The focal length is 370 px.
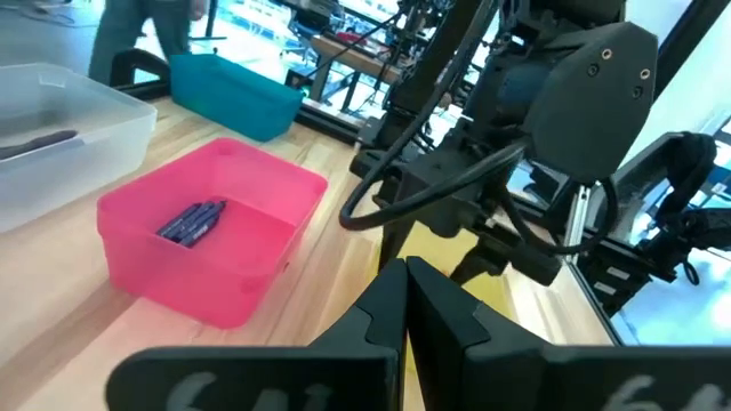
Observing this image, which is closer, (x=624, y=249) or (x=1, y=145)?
(x=1, y=145)

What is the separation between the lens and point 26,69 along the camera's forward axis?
1.185ft

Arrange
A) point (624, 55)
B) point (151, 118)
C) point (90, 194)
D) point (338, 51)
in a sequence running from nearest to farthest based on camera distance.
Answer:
point (624, 55) < point (90, 194) < point (151, 118) < point (338, 51)

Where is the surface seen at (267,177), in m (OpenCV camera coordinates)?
(-0.112, -0.035, 0.410)

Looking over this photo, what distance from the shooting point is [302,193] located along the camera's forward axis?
412 millimetres

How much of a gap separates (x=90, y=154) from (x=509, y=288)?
1.624 feet

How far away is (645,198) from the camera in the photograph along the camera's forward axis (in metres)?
2.02

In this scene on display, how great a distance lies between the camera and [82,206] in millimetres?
327

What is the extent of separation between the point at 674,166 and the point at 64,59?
11.968 feet

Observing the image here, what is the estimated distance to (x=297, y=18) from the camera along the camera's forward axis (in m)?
3.56

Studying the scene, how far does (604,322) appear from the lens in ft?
1.70

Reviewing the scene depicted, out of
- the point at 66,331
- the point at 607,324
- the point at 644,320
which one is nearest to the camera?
the point at 66,331

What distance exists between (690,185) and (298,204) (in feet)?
6.67

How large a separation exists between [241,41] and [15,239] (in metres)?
4.40

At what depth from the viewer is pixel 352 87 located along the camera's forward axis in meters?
3.10

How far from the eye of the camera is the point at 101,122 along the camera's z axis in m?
0.40

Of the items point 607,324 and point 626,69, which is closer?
point 626,69

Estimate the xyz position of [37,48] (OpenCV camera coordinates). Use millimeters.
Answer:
(-2163, -1047, 2388)

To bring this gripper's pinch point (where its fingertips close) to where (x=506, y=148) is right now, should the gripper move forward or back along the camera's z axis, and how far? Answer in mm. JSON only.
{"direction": "forward", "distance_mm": 88}

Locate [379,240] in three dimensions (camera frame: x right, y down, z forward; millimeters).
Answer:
(13, 40, 474)

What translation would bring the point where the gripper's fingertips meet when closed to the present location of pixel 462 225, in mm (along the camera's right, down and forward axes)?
(49, -9, 126)

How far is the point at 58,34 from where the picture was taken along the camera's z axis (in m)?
2.70

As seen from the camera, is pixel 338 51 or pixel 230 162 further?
pixel 338 51

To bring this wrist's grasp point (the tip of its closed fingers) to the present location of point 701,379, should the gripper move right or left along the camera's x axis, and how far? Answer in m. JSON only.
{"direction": "right", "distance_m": 0.022}

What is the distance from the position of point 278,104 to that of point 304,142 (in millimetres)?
93

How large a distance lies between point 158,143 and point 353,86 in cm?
280.3

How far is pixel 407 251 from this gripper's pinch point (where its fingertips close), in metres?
0.34
